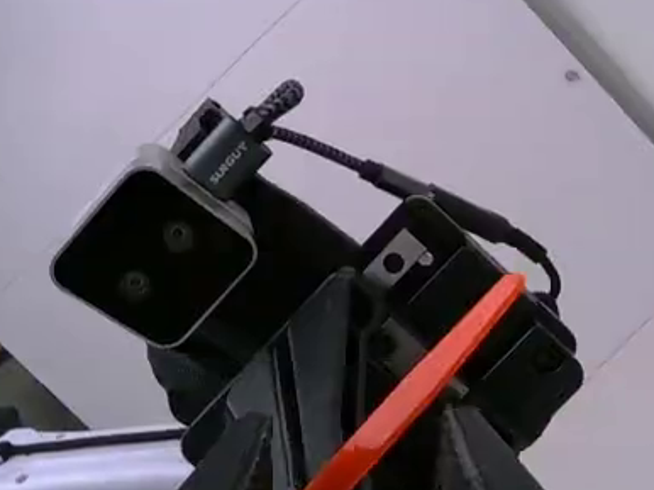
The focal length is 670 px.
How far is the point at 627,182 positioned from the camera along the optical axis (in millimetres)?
830

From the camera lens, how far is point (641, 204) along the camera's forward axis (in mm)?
834

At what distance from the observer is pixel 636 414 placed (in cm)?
73.3

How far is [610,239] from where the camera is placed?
837 mm

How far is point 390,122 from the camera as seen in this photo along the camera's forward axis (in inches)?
32.17

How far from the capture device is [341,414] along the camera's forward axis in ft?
0.457

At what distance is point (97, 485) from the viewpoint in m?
0.303

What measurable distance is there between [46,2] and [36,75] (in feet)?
0.291

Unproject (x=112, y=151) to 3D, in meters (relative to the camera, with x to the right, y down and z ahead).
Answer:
(-0.263, -0.115, 0.822)

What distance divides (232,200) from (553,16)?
74.8 cm

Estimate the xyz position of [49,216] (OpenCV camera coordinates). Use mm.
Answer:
(-342, -37, 834)

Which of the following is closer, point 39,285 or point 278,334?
point 278,334

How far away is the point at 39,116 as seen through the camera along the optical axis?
817mm

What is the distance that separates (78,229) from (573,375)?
0.132 m

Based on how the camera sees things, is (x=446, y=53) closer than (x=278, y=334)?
No

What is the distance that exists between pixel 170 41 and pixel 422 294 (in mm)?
708

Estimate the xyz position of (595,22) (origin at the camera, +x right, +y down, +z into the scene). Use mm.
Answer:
(323, -267, 767)

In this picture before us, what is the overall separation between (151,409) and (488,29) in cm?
63.9

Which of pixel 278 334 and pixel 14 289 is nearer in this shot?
pixel 278 334

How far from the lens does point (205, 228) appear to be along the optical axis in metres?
0.178

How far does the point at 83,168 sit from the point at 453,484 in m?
0.814
